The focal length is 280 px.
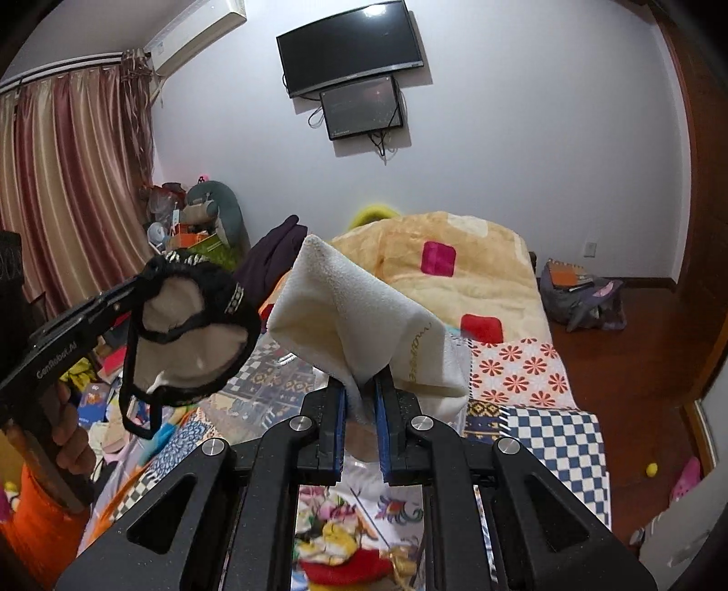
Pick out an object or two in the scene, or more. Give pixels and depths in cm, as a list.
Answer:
- bag [583,296]: 97.7 cm
- cream white towel [364,318]: 10.7 cm
- patchwork-covered bed [546,423]: 24.7 cm
- heaped yellow patterned blanket [455,255]: 67.4 cm

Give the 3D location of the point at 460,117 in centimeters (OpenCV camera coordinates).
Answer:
(51.6, -91.3, 110.4)

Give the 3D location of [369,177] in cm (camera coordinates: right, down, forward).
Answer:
(7.5, -67.3, 142.5)

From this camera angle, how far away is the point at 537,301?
22.39 inches

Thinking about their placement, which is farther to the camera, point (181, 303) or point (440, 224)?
point (440, 224)

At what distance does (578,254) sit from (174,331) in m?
1.801

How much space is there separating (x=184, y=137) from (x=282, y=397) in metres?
2.151

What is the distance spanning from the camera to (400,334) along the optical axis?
0.113m

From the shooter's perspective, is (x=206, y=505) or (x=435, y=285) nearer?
(x=206, y=505)

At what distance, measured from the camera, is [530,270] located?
639mm

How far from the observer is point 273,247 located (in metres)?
0.956

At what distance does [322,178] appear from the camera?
149.7 cm

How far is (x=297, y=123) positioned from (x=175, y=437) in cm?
159.7

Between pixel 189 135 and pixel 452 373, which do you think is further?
pixel 189 135

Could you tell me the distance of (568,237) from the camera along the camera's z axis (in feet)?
3.996

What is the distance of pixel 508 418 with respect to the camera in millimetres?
269

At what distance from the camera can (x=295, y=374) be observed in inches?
15.40

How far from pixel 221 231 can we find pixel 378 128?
1150 millimetres
